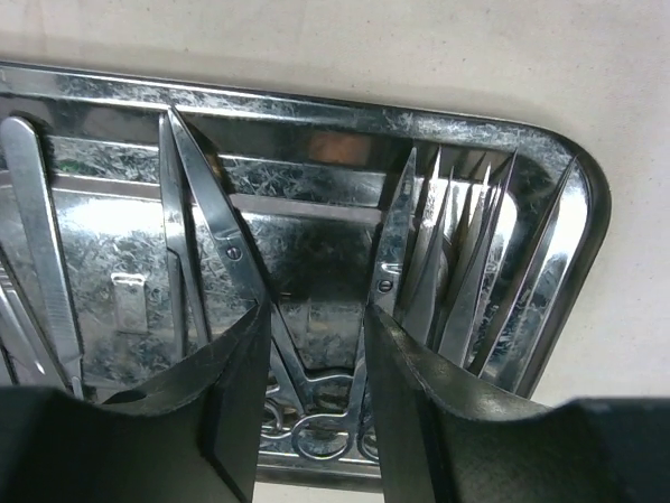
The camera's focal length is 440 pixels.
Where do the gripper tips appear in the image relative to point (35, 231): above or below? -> Below
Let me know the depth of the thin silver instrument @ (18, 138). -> 13.3 centimeters
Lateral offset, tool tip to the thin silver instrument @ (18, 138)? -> Left 9.1 centimeters
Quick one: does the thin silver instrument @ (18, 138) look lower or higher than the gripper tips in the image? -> Higher
